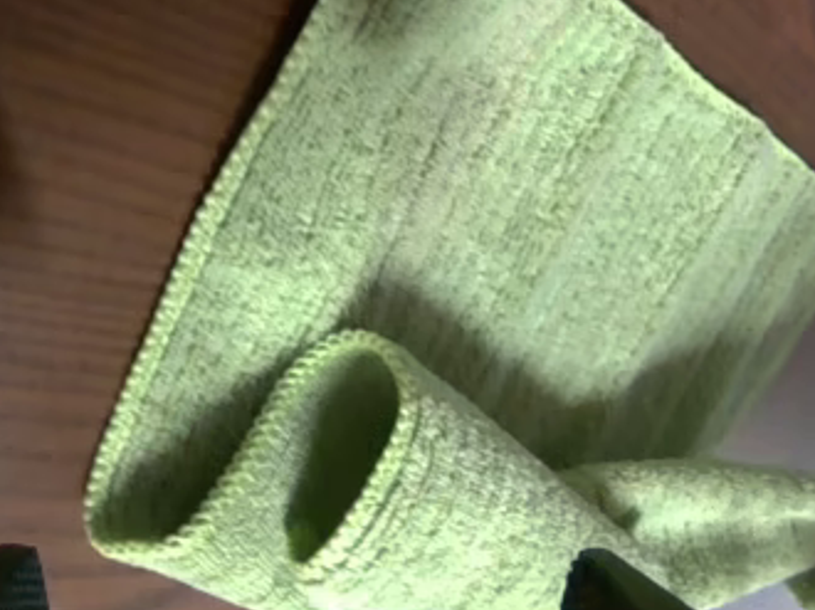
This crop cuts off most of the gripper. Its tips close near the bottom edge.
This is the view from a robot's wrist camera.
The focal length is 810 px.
Q1. teleop check: sideways distance from claw to the yellow-green terry cloth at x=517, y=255? (Unit: cm) Positive means left.
A1. -5.7

Q2. fingertips to the yellow-green terry cloth, forward component along the gripper's axis only? (Unit: cm)
A2. 11.8

